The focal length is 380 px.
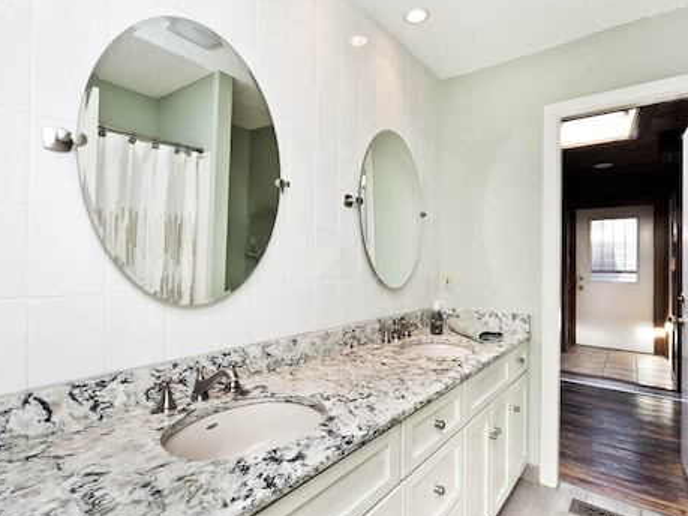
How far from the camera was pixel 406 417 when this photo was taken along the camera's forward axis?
1.05 m

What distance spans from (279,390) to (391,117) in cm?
151

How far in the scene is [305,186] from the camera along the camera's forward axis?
1524 millimetres

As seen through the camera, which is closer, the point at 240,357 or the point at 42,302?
the point at 42,302

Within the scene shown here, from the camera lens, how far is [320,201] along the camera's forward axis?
1595mm

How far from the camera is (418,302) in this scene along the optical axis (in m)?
2.25

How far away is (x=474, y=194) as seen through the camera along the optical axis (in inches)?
92.0

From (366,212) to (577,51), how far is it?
1.45 meters

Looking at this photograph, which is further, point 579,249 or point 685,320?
point 579,249

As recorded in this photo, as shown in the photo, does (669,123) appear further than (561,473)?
Yes

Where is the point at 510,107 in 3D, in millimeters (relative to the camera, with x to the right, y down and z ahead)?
(978, -881, 2217)

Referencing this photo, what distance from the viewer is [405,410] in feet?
3.31

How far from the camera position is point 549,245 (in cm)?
204

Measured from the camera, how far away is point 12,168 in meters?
0.83

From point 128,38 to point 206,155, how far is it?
35 cm

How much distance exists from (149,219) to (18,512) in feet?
2.22

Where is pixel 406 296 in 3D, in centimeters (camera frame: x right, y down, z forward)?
(36, 21, 214)

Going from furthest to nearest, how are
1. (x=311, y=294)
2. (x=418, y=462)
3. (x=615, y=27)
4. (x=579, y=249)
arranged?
(x=579, y=249) > (x=615, y=27) > (x=311, y=294) > (x=418, y=462)

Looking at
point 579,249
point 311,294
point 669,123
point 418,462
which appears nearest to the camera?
point 418,462

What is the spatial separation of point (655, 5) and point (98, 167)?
2.38 m

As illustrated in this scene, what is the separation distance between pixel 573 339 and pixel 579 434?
321 centimetres

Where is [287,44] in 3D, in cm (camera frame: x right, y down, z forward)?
(-21, -81, 145)

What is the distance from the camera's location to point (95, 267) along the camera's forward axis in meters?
0.96
